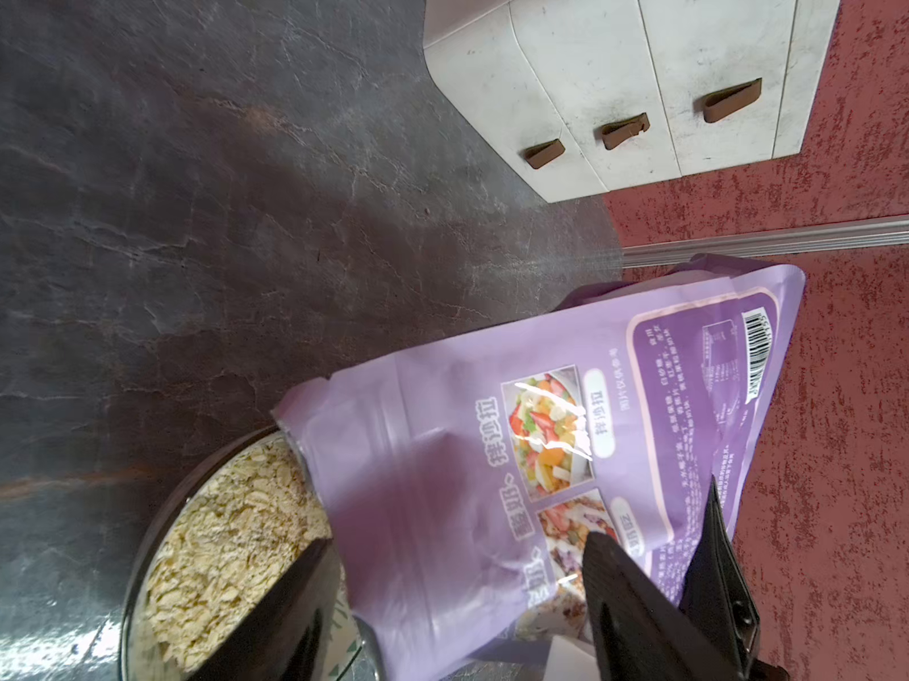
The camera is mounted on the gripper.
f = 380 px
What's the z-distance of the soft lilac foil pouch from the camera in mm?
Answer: 144
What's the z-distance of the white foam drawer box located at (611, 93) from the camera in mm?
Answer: 303
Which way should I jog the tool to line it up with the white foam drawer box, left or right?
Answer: right
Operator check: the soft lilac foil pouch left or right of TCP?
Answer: right
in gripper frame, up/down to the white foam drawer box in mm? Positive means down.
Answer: -113
